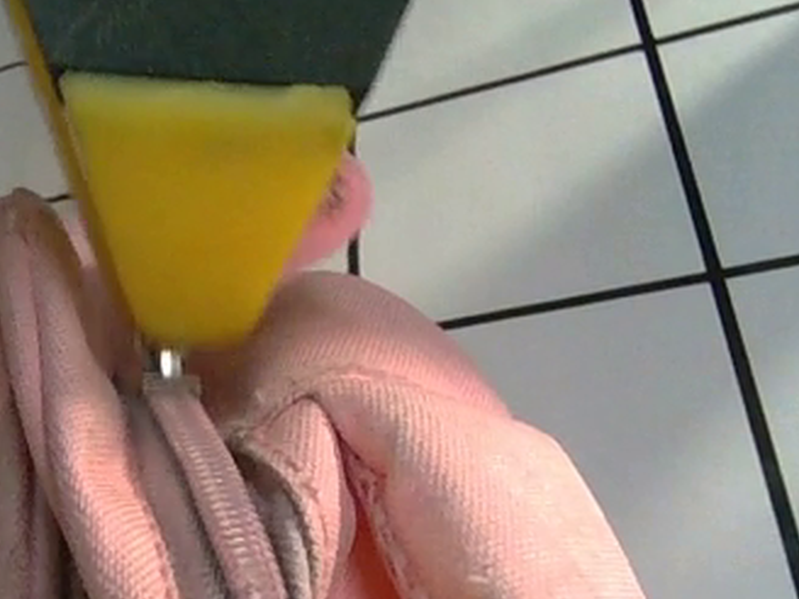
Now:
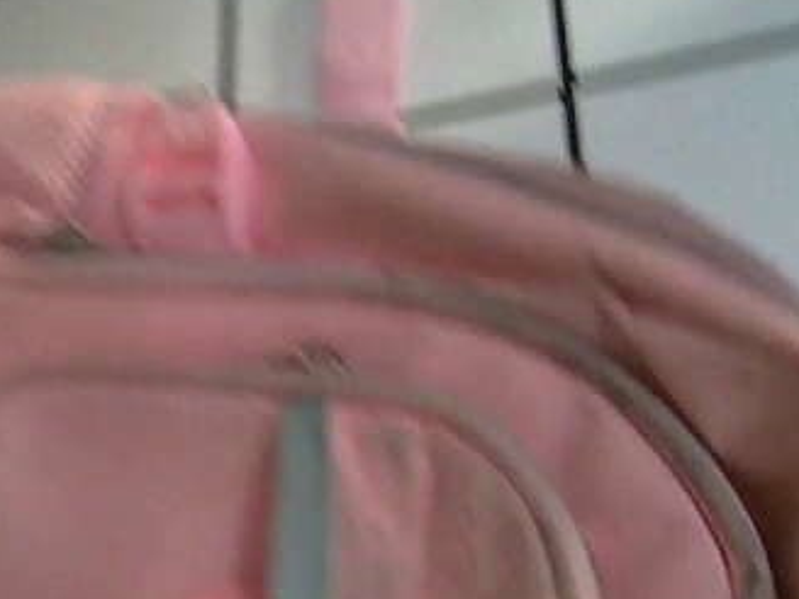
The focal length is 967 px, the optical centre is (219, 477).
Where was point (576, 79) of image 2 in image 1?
hidden
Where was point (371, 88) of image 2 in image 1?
hidden
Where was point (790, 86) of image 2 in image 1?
[543, 351]
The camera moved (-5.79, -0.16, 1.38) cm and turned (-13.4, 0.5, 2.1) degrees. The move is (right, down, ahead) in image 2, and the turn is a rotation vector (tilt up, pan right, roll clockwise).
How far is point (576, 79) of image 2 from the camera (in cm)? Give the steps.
Same point in image 1: hidden, so can't triangulate
Estimated depth ≈ 26.2 cm
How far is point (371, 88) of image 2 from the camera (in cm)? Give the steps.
Same point in image 1: hidden, so can't triangulate
Estimated depth ≈ 28.6 cm
